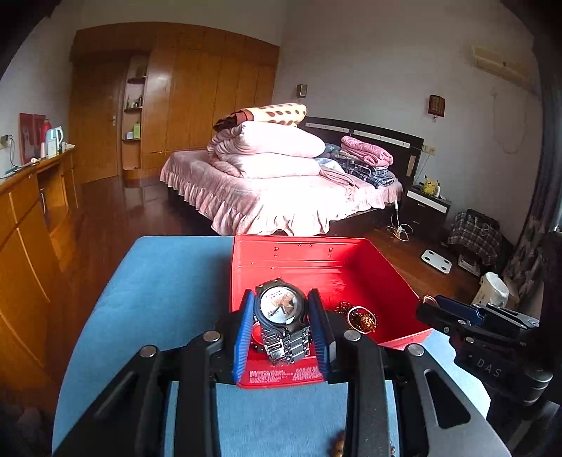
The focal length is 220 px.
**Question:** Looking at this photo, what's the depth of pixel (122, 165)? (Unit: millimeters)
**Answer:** 2584

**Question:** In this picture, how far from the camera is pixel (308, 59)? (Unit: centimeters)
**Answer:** 259.8

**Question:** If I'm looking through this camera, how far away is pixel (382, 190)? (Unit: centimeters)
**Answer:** 170.7

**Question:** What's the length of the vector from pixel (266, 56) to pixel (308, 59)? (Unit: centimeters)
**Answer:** 85.4

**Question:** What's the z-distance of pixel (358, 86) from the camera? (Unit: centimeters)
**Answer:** 222.1

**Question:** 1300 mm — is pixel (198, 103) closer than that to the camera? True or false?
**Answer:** false

